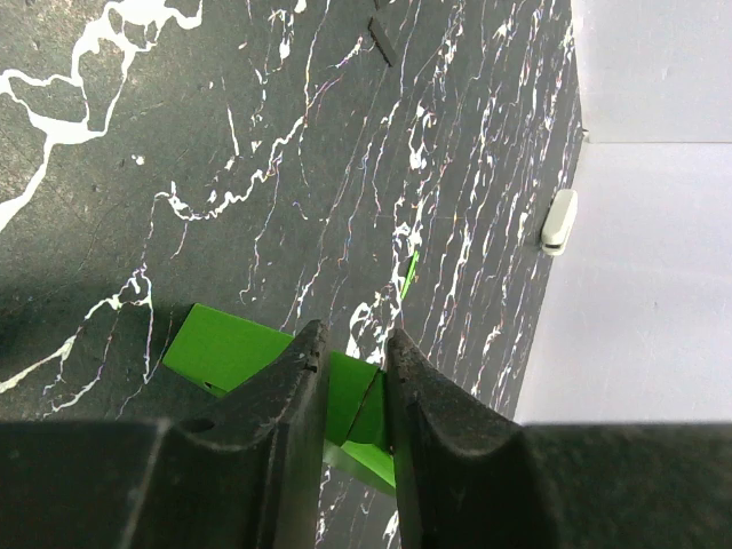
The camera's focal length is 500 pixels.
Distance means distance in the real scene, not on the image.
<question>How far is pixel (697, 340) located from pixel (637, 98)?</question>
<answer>Around 14.6 in</answer>
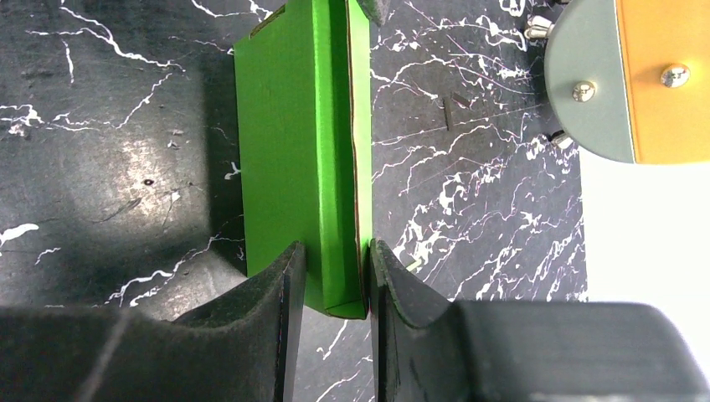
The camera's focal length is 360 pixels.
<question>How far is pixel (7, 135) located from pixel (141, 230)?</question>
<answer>Around 2.3 in</answer>
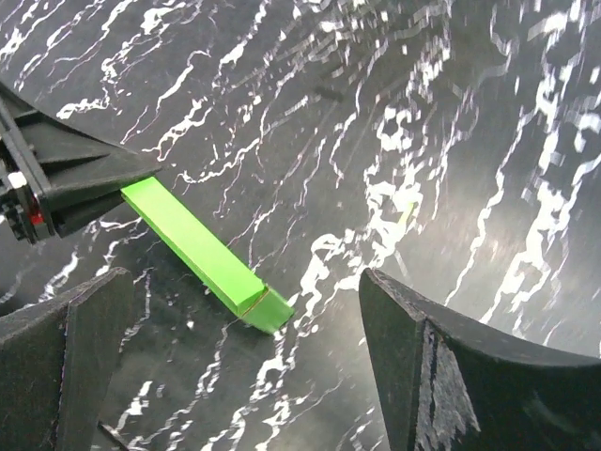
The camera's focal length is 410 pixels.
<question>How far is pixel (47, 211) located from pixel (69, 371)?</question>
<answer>Around 6.8 in</answer>
